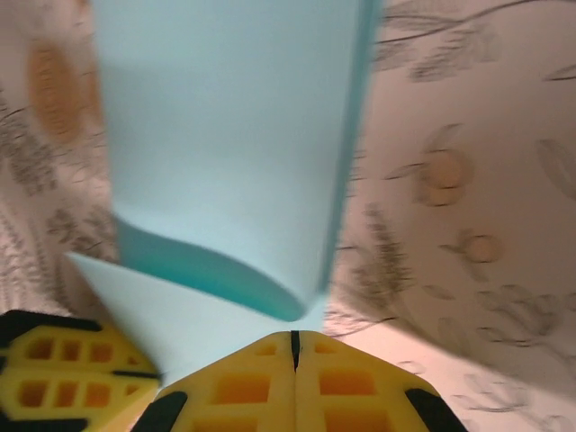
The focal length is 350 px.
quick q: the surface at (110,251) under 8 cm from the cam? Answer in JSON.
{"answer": false}

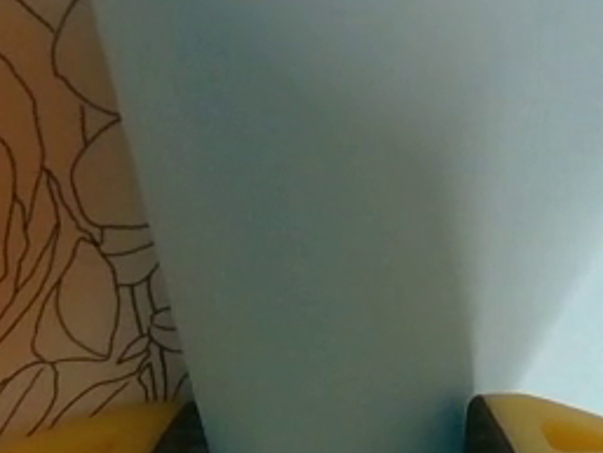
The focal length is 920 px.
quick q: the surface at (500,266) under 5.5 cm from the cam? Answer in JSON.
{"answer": false}

